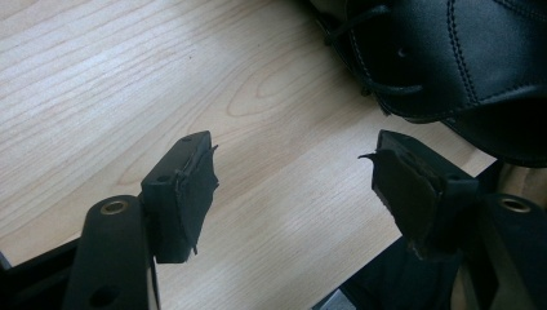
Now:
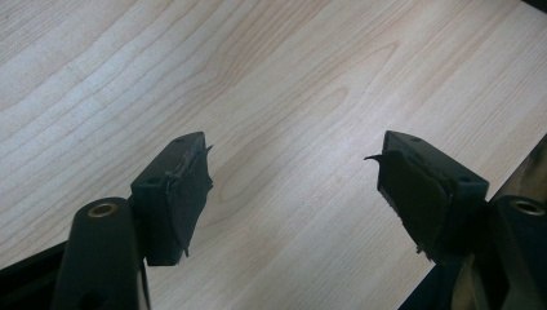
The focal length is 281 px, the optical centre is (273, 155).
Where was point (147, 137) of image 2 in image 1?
[202, 27]
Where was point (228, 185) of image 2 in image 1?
[266, 84]
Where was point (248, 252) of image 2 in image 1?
[274, 148]
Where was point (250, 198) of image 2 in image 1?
[284, 99]
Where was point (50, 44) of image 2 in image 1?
out of view
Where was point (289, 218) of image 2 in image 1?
[316, 126]
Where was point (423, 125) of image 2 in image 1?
hidden
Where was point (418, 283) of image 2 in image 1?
hidden
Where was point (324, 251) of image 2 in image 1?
[344, 163]
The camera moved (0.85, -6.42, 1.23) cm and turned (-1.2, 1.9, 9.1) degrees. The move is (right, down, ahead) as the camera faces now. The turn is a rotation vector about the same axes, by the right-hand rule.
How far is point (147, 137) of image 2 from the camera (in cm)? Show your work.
Same point in image 1: (202, 27)
Lens distortion: small
With the camera's turn undone = (202, 27) rotated by (1.2, -1.9, -9.1) degrees = (171, 32)
Shift in y = 32 − 137 = -105 px
Pixels from centre = 32 − 155 = -123 px
Depth = (focal length × move down − pixels from centre × move ahead) / shift = (281 × (-6.42) − (-123) × 1.23) / (-105) = (-1804.02 − (-151.29)) / (-105) = -1652.73 / (-105) = 15.7 cm
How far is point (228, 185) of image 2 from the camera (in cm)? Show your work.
Same point in image 1: (266, 84)
Lens distortion: small
With the camera's turn undone = (266, 84) rotated by (1.2, -1.9, -9.1) degrees = (245, 80)
Shift in y = 80 − 185 = -105 px
Pixels from centre = 80 − 155 = -75 px
Depth = (focal length × move down − pixels from centre × move ahead) / shift = (281 × (-6.42) − (-75) × 1.23) / (-105) = (-1804.02 − (-92.25)) / (-105) = -1711.77 / (-105) = 16.3 cm
